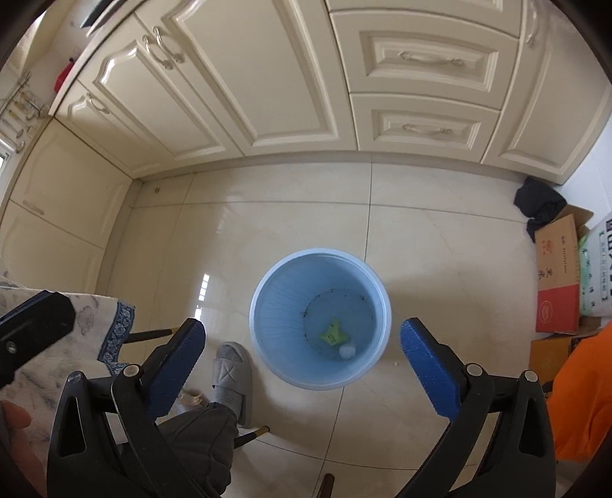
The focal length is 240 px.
[request] what is distance of the spot at pixel (241, 381) to the camera
Roughly is fine.
[reply] It's roughly 580 millimetres from the lens.
[request] Give me the depth of the spot at pixel (404, 153). Roughly is fine.
[reply] Estimated at 651 millimetres.
[request] Estimate the distance from the camera to the spot at pixel (470, 130). Roughly is fine.
[reply] The spot at pixel (470, 130) sits about 451 millimetres away.
[request] I want to know how far the spot at pixel (322, 440) is from the camera. Roughly is fine.
[reply] Looks like 506 millimetres.
[request] How far from the camera would you say the spot at pixel (238, 394) is? Roughly is fine.
[reply] Roughly 559 millimetres from the viewpoint.
[request] Of the spot at pixel (331, 109) and the spot at pixel (248, 56), which lies nearer to the camera?
[reply] The spot at pixel (248, 56) is closer to the camera.
